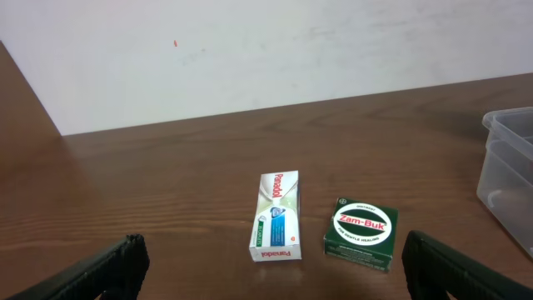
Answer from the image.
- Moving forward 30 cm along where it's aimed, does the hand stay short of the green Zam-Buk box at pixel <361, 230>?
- Nope
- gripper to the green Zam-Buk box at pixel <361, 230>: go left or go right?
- Right
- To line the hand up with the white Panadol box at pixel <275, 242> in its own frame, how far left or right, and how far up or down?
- 0.3 in right and 5.0 in down
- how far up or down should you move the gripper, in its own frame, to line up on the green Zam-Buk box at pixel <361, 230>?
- 4.5 in down
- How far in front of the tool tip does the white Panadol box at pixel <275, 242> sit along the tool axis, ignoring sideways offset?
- Approximately 5.1 in
